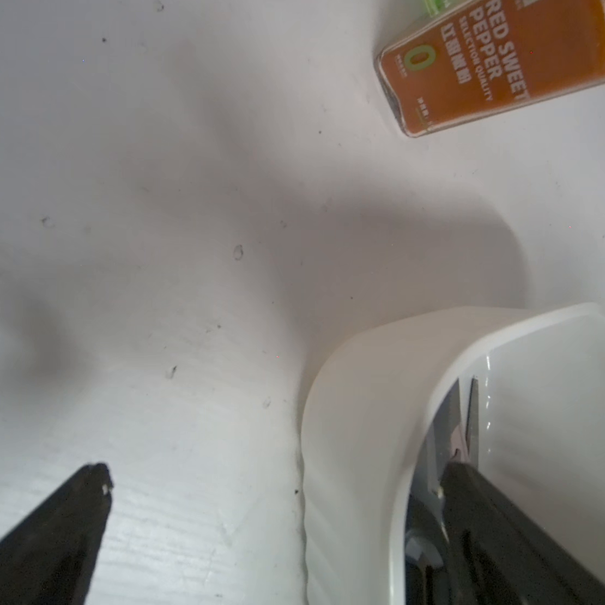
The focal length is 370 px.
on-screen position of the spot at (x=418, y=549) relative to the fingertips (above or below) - Below.
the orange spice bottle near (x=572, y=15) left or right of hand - Right.
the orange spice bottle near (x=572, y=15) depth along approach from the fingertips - 7.2cm.
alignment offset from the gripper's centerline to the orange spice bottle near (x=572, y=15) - Right by 9.1cm, up by 10.3cm.
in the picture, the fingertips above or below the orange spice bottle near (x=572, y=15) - Below.
